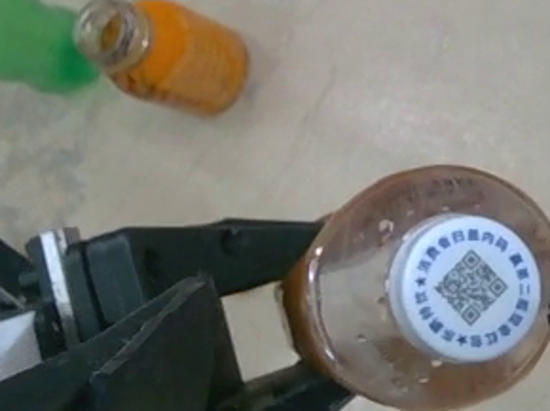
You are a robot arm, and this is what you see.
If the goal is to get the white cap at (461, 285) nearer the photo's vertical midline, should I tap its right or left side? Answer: right
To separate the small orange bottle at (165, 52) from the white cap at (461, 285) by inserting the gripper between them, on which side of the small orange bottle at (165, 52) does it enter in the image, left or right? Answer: right
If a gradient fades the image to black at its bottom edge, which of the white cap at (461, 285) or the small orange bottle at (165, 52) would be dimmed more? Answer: the white cap
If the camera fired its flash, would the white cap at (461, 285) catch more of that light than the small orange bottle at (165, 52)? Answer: yes
